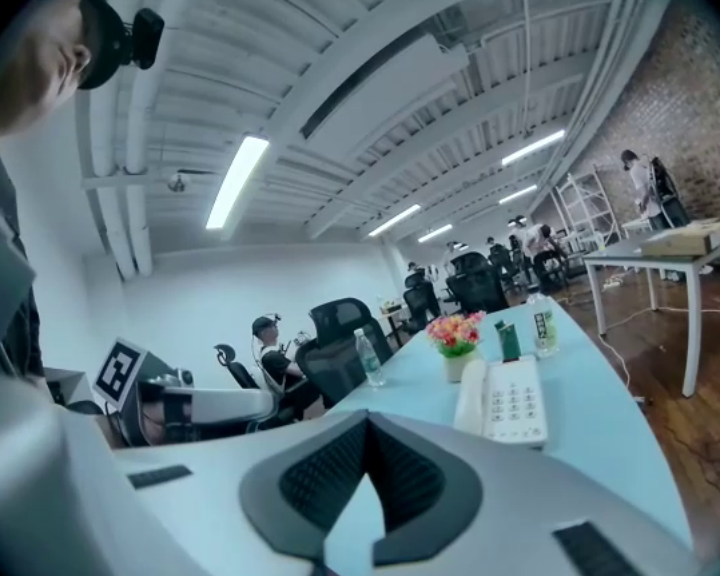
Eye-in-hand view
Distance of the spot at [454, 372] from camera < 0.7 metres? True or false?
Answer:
True.
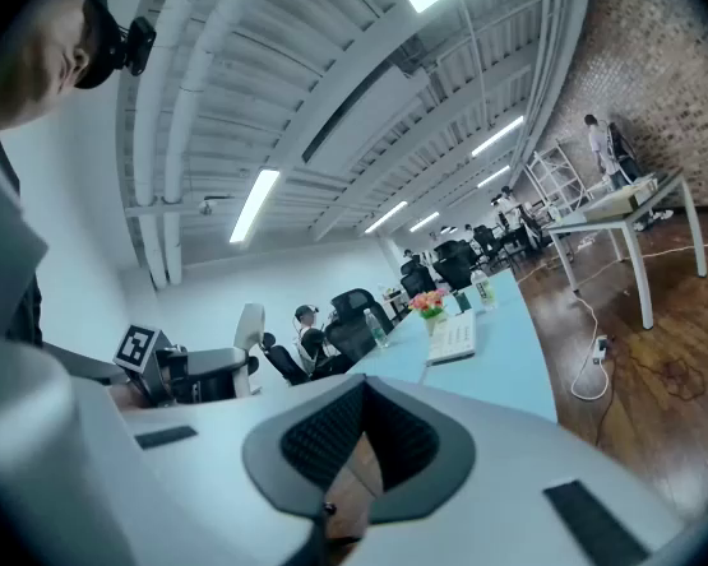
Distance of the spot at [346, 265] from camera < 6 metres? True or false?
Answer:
True.
